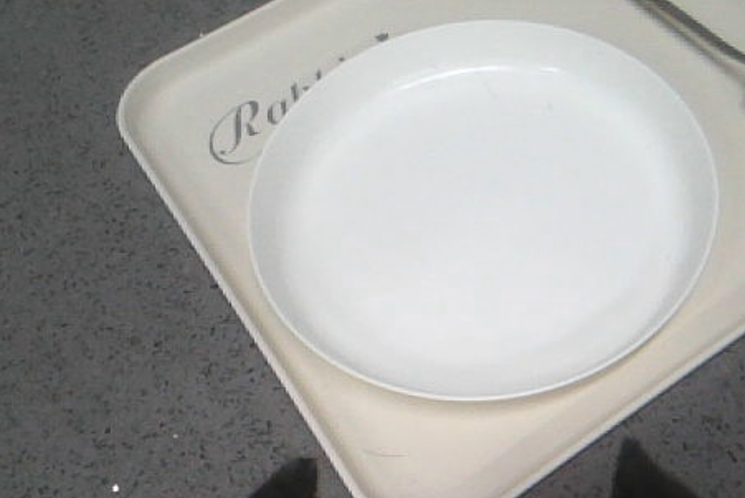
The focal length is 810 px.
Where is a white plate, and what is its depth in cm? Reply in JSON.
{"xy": [483, 202], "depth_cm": 33.9}
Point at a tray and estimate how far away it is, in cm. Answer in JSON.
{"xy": [431, 467], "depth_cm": 28.7}
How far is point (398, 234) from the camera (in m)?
0.335
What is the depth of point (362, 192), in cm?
34.7
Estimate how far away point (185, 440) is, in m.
0.301
